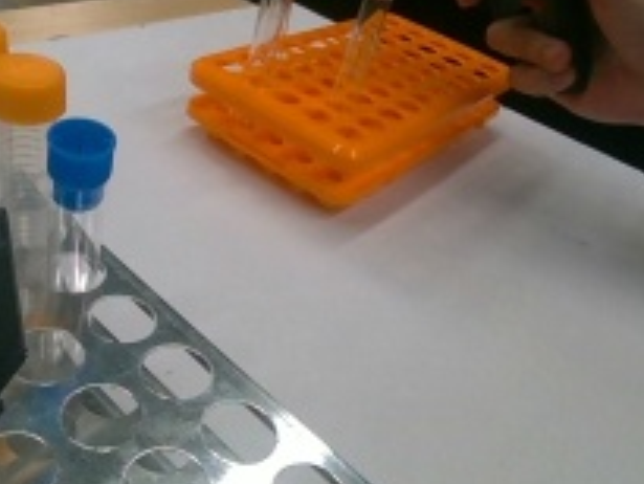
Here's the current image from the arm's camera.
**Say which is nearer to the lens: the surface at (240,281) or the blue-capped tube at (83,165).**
That would be the blue-capped tube at (83,165).

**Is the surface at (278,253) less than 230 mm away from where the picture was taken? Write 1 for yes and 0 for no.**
0

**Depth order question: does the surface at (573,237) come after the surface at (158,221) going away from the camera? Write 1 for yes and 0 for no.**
1

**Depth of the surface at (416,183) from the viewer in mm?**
Depth: 447 mm.

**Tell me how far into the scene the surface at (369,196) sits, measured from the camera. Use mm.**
Approximately 418 mm.

